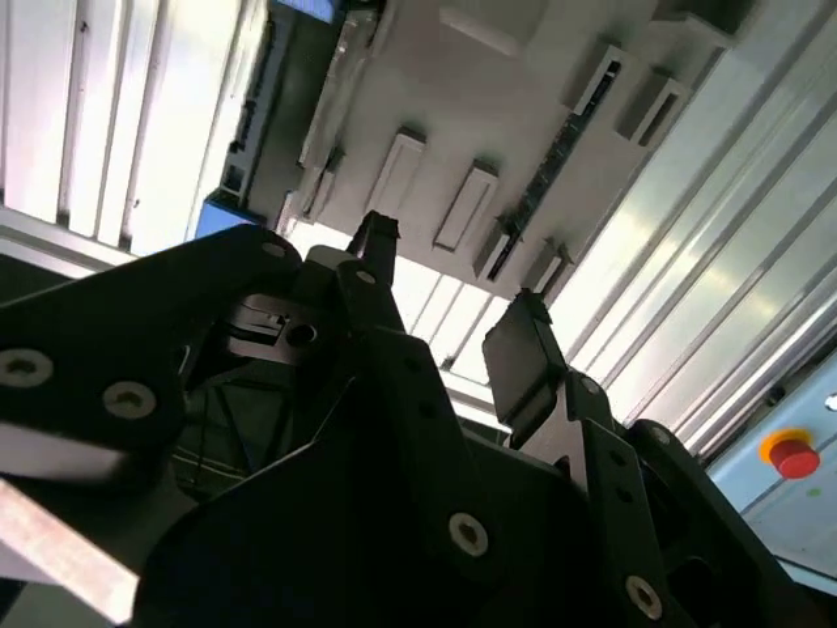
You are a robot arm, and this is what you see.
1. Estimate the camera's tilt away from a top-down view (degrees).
31
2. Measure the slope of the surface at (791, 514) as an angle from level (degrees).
2
